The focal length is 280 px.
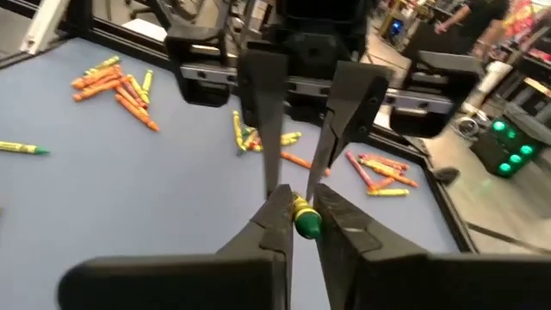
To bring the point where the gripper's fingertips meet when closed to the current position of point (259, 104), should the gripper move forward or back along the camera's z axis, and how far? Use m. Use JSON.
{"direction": "forward", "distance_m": 0.044}

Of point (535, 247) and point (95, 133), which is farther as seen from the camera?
point (535, 247)

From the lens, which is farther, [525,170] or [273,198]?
[525,170]

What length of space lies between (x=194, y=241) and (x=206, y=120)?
8.77 inches

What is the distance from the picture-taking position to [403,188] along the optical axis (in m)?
0.506

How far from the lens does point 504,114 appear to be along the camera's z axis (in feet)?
9.519

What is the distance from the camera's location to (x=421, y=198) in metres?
0.498

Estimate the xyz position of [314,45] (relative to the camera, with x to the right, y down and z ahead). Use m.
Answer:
(0.024, -0.066, 0.170)

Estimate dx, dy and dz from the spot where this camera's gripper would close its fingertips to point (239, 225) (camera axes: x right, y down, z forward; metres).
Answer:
(-0.052, 0.064, 0.219)

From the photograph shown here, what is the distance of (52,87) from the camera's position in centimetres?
39.4

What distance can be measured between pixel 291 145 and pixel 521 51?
3.866 m

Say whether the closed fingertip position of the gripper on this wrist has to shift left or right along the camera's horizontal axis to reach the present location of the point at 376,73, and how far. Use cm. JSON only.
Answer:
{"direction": "right", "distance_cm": 4.3}

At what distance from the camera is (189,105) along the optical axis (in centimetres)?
47.2

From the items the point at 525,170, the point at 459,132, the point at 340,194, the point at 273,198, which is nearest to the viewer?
the point at 273,198

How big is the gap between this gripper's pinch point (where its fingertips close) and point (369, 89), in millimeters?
82

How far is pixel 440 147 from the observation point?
9.464 feet

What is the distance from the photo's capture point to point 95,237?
10.33 inches

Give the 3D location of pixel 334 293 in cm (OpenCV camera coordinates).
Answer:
(1.7, 4.0, 8.0)

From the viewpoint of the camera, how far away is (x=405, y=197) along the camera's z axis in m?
0.484

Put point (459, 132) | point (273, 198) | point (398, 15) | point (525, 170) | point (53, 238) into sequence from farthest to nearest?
1. point (398, 15)
2. point (459, 132)
3. point (525, 170)
4. point (53, 238)
5. point (273, 198)

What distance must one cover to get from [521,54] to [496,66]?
249 mm

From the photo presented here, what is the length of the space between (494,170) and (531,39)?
149.1cm

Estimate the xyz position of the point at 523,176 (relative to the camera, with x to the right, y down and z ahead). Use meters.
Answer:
(2.594, 0.227, 2.904)

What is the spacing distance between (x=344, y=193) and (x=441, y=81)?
0.942 ft

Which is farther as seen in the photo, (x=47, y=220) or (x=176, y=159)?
(x=176, y=159)

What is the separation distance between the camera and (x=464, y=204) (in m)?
2.202

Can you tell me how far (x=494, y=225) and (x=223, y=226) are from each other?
253.9 centimetres
